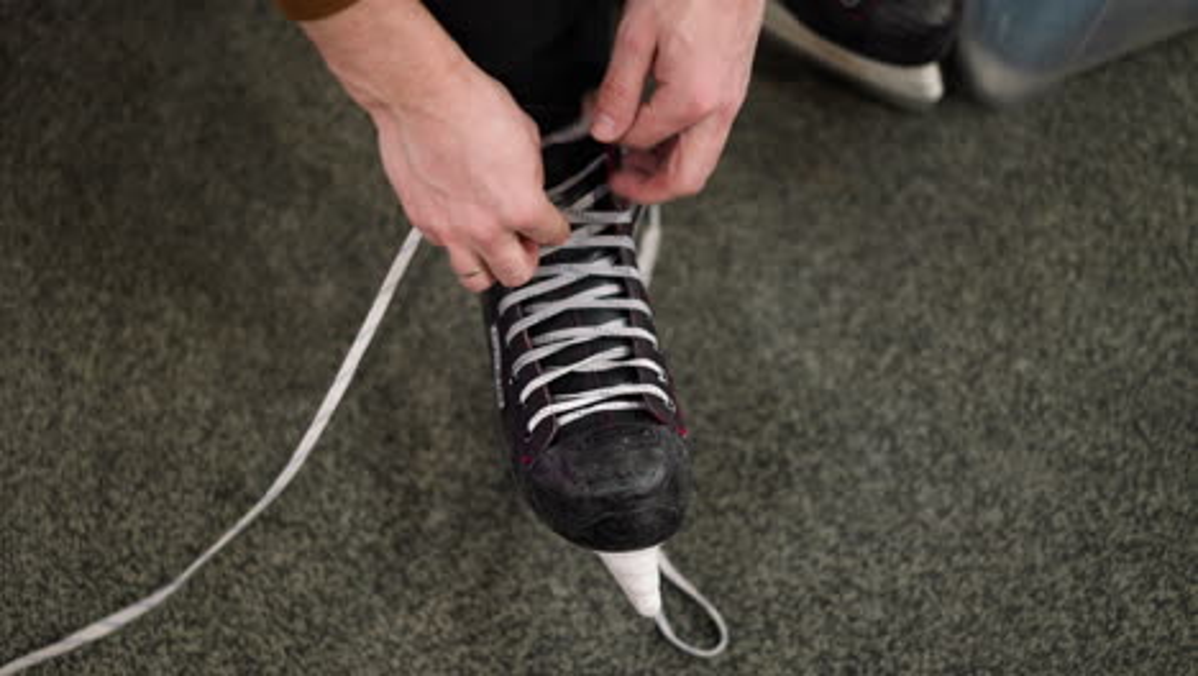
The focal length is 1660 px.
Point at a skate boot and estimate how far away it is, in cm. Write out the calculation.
Position in the image: (592, 385)
Endpoints: (561, 144), (638, 610)
Size in pixels = √((638 − 561)² + (610 − 144)²) = 472 px
Real size ≈ 25.5 cm
Distance = focal length × real size ÷ size in pixels = 1660 × 25.5 ÷ 472 = 89.7 cm
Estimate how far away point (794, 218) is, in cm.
108.9
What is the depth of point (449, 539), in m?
0.99
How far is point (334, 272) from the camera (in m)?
1.06
